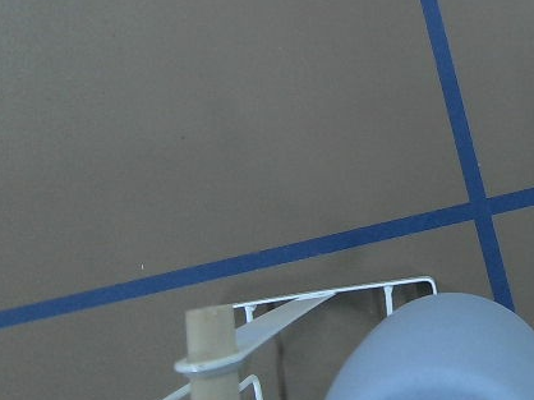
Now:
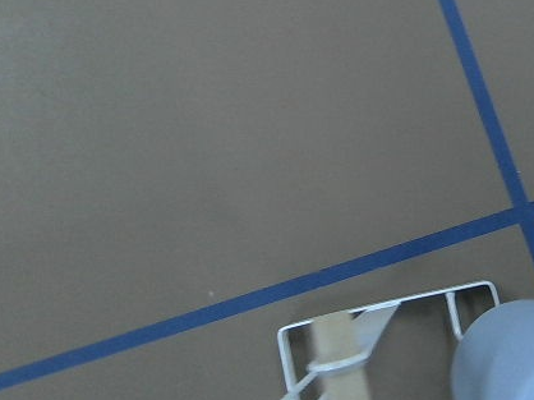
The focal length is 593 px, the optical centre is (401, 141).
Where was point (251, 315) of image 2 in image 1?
[181, 292]
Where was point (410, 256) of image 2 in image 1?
[355, 244]
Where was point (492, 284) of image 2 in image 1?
[433, 281]
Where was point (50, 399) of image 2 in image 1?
out of view
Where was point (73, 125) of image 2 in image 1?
[13, 76]
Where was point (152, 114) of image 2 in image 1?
[97, 70]
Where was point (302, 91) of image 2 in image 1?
[256, 59]
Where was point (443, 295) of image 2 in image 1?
[382, 289]
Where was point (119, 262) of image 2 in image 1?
[48, 225]
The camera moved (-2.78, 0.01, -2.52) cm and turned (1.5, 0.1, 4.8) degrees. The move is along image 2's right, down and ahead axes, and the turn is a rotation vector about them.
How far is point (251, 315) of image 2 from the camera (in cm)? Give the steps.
In image 1: (181, 292)
Lens distortion: small
Corrected for the turn = (181, 292) rotated by (-1.5, -0.1, -4.8) degrees = (192, 327)
Parallax in x = 192 - 251 = -59 px
Pixels from centre = 192 - 401 = -209 px
Depth = (focal length * move right - pixels from centre * move ahead) / parallax = (593 * (-2.78) - (-209) * (-2.52)) / (-59) = (-1648.54 - 526.68) / (-59) = -2175.22 / (-59) = 36.9 cm
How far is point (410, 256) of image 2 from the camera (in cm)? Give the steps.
In image 1: (355, 244)
Lens distortion: small
Corrected for the turn = (355, 244) rotated by (-1.5, -0.1, -4.8) degrees = (363, 264)
Parallax in x = 363 - 410 = -47 px
Pixels from centre = 363 - 401 = -38 px
Depth = (focal length * move right - pixels from centre * move ahead) / parallax = (593 * (-2.78) - (-38) * (-2.52)) / (-47) = (-1648.54 - 95.76) / (-47) = -1744.3 / (-47) = 37.1 cm
